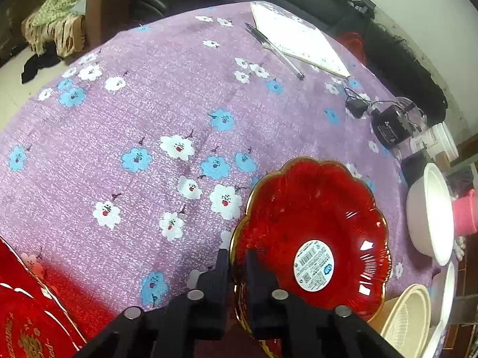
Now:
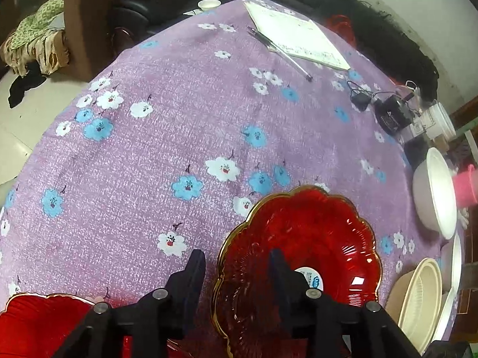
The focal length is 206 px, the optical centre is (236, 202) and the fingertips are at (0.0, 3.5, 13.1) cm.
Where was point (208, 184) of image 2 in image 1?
[158, 158]
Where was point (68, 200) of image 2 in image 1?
[30, 158]
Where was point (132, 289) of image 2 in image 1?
[62, 253]
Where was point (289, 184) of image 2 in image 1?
[255, 171]
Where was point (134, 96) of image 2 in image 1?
[112, 71]
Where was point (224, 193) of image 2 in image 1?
[171, 170]
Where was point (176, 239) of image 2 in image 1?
[112, 210]
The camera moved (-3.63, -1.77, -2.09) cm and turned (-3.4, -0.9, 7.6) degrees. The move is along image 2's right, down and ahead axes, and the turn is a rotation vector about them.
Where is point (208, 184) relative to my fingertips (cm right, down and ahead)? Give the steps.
Match in image 1: (158, 158)
Lens distortion: too large to triangulate
Depth ≈ 15.6 cm
Right of the camera = (x - centre x) * depth / focal length = (208 - 236) * 15.6 / 206 = -2.1 cm
Down from the camera = (y - centre y) * depth / focal length = (184 - 202) * 15.6 / 206 = -1.4 cm
From the fingertips = (right, down, depth) - fingertips = (-2.1, -1.4, 15.6) - (0.0, 3.5, 13.1) = (-2.1, -4.9, 2.5) cm
Would closing now pinch that exact spot? no
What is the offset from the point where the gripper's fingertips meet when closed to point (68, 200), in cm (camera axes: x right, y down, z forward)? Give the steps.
Match in image 1: (30, 158)
Lens distortion: too large to triangulate
Depth ≈ 11.9 cm
Right of the camera ≈ -12.8 cm
Down from the camera ≈ -0.1 cm
From the fingertips = (right, down, depth) - fingertips = (-12.8, -0.1, 11.9) - (0.0, 3.5, 13.1) = (-12.8, -3.6, -1.2) cm
Would closing now pinch that exact spot? no
